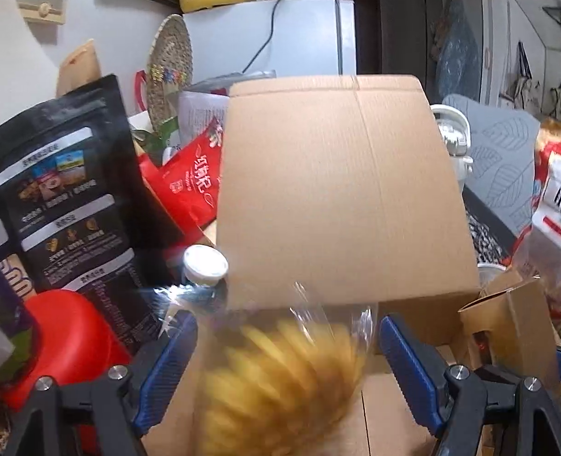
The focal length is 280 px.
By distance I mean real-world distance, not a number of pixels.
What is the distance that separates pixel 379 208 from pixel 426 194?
0.050 metres

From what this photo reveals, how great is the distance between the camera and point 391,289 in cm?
20.7

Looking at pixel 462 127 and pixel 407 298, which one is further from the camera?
pixel 462 127

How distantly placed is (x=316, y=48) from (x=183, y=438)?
883mm

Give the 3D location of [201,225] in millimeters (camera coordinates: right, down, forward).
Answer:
(-89, -3, 308)

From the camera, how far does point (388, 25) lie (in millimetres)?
2570

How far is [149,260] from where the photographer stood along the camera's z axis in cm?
22.0

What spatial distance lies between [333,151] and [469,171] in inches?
12.60

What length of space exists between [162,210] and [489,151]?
27.39 inches

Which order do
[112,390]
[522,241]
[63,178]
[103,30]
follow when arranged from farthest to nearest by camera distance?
[103,30] → [522,241] → [63,178] → [112,390]

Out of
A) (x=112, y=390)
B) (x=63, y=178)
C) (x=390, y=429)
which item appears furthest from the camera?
(x=390, y=429)

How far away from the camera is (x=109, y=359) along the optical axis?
134 mm

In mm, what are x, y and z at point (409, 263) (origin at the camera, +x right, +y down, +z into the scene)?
(105, 29, 212)

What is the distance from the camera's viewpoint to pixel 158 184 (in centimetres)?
20.8

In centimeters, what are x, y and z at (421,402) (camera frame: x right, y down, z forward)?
(4.3, 5.3, 6.6)

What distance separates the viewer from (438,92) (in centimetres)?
163.8

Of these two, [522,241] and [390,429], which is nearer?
[390,429]

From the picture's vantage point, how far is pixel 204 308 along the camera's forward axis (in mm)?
203

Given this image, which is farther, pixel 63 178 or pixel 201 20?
pixel 201 20

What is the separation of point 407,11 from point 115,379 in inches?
138.03

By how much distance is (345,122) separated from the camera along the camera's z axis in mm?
263

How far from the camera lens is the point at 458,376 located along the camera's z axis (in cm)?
6.4

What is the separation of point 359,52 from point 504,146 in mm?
3233
